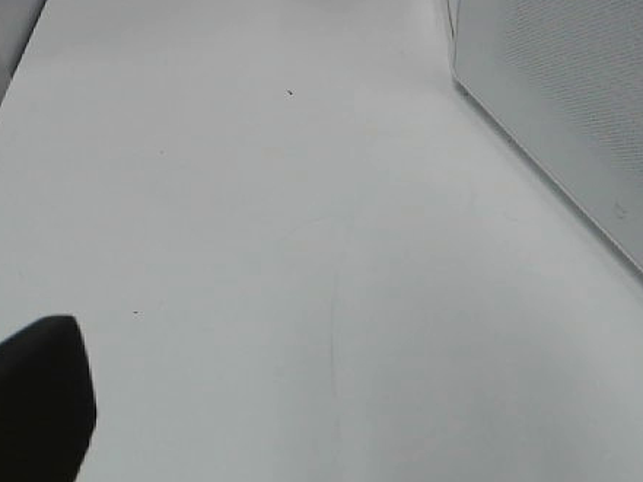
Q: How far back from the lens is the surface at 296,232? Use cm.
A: The surface at 296,232 sits 45.3 centimetres from the camera.
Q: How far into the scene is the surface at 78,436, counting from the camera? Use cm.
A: The z-distance from the camera to the surface at 78,436 is 12.0 centimetres.
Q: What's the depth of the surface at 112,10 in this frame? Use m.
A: From where the picture was taken, the surface at 112,10 is about 0.627 metres away.
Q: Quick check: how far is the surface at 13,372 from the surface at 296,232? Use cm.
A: The real-world distance between the surface at 13,372 and the surface at 296,232 is approximately 35.4 centimetres.
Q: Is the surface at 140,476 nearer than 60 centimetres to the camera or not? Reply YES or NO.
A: YES
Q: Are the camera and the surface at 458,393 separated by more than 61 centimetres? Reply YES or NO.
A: NO
